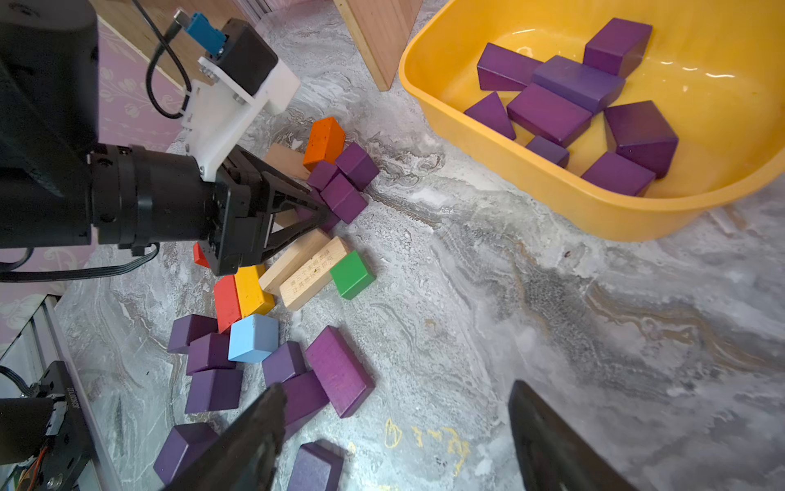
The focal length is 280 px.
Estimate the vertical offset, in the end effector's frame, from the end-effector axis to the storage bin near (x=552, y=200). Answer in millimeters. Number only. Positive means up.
+29

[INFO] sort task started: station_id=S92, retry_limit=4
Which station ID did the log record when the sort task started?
The log recorded station ID S92.

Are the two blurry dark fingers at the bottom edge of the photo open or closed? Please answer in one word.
Open

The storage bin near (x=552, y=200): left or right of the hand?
right

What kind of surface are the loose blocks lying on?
A grey, marble-patterned surface

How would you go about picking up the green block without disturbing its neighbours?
Grip it gently by two opposite sides and lift it straight up, clear of the wooden blocks beside it.

